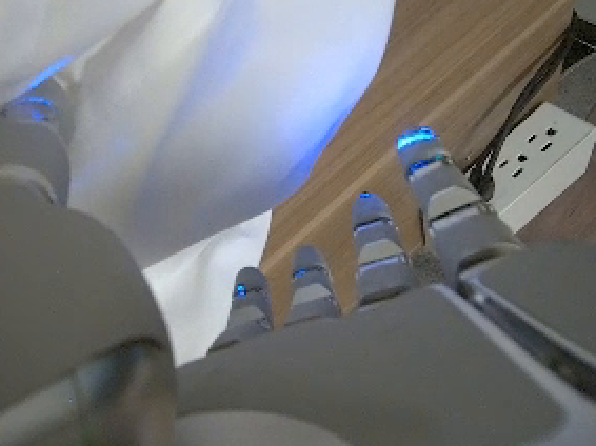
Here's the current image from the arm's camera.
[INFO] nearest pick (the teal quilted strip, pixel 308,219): not in view
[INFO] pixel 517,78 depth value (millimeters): 416
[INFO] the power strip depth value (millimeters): 448
